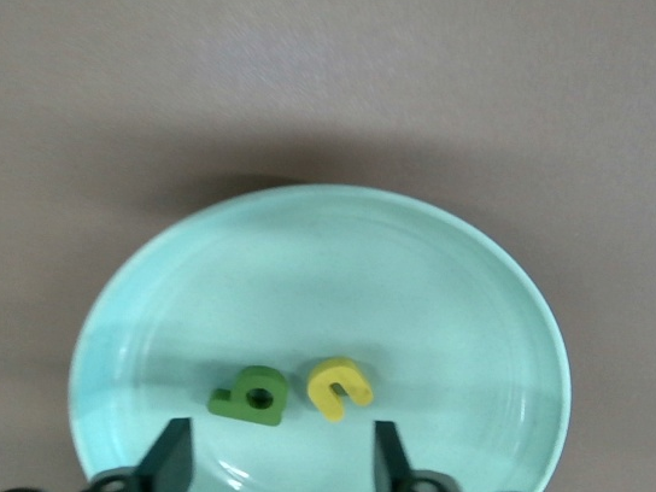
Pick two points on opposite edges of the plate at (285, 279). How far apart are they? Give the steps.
True size ≈ 19.0 cm
Opposite edges: (71, 373), (568, 373)
Size in pixels = 568 - 71 = 497 px
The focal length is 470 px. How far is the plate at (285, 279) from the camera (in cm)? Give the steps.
Distance from the camera = focal length · true size / size in pixels = 470 · 19.0 / 497 = 18.0 cm
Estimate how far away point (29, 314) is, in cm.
19.6
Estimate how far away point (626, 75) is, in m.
0.168
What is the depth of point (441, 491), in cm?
11.1
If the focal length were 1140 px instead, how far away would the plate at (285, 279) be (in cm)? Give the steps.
Distance from the camera = focal length · true size / size in pixels = 1140 · 19.0 / 497 = 43.6 cm
